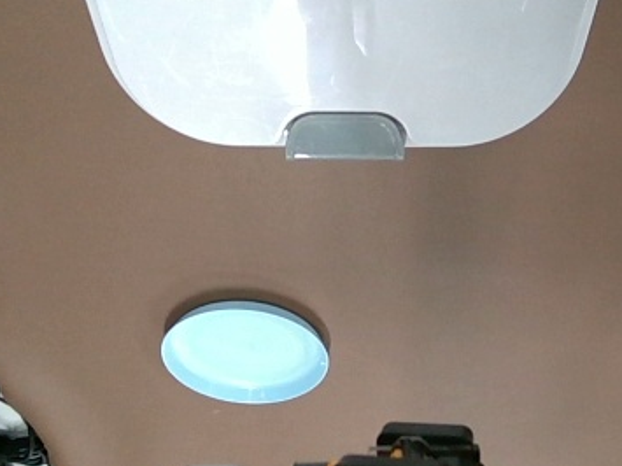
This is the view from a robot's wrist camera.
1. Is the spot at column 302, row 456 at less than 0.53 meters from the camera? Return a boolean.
False
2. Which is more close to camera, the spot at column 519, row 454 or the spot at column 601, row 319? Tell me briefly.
Pretty sure it's the spot at column 601, row 319.
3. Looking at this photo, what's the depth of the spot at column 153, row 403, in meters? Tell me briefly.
0.874 meters from the camera.
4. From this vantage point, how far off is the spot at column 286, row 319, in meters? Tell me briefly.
0.713 meters from the camera.
